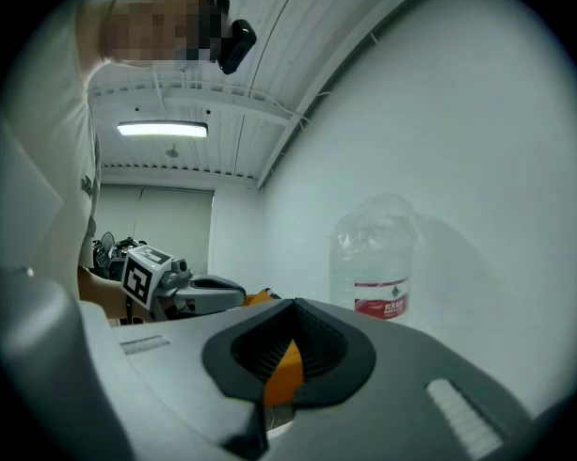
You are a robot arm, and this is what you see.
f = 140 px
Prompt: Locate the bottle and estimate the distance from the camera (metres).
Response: (377, 273), 0.31 metres

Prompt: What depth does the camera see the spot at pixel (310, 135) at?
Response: approx. 1.38 metres

